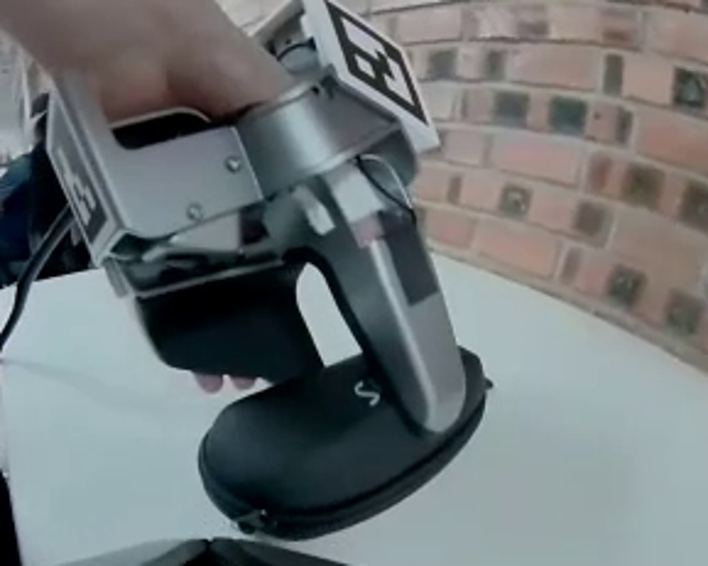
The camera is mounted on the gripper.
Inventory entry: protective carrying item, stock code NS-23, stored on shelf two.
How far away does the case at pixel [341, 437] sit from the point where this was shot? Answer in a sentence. The camera is separated from the case at pixel [341, 437] by 132 millimetres.
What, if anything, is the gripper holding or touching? The gripper is touching a black zippered case.
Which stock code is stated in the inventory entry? NS-23
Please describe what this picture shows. A hand operates a grey and black gripper device bearing black-and-white square markers, with its jaws at a dark zippered case on a white table beside a brick wall.
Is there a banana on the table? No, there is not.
